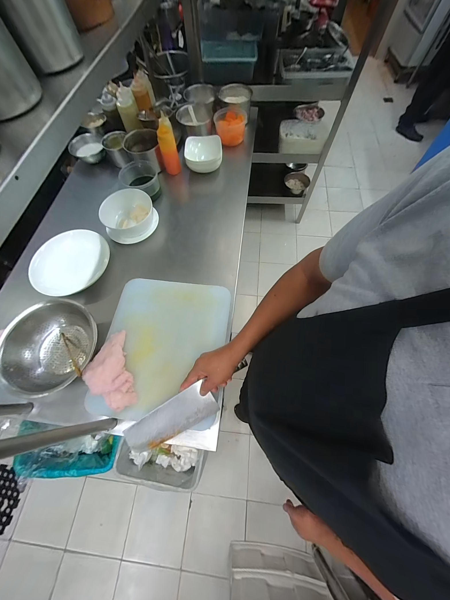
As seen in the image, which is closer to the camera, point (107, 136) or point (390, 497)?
point (390, 497)

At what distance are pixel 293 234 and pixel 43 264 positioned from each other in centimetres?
169.9

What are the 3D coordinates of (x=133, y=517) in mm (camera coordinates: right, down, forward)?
(-467, 1113, 1091)

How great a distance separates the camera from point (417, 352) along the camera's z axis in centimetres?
15.1

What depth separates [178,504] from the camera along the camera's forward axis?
1154 millimetres

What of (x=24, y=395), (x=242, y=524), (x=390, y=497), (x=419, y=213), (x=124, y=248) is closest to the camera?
(x=390, y=497)

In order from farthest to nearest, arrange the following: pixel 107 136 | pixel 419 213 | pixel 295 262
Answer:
pixel 295 262 → pixel 107 136 → pixel 419 213

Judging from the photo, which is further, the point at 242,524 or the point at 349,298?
the point at 242,524

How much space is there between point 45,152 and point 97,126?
0.296 metres

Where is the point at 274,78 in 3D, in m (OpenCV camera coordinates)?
(0.251, -1.127, 1.085)

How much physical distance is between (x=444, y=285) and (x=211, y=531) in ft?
5.184

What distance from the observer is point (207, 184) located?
96.2 centimetres

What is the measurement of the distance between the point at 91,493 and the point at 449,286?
1.669m

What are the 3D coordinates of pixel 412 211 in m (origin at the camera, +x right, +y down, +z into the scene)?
(0.165, -0.078, 0.187)

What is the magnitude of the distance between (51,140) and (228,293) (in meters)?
1.138

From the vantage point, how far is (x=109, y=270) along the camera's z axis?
750 mm

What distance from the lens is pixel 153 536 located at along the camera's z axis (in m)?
1.076

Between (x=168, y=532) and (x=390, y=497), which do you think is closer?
(x=390, y=497)

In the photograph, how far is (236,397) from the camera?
1.331m

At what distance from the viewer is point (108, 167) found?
3.273 ft

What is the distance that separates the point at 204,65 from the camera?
1029 mm

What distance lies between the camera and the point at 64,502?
1.112m

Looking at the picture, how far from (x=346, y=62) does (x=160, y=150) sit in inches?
43.22
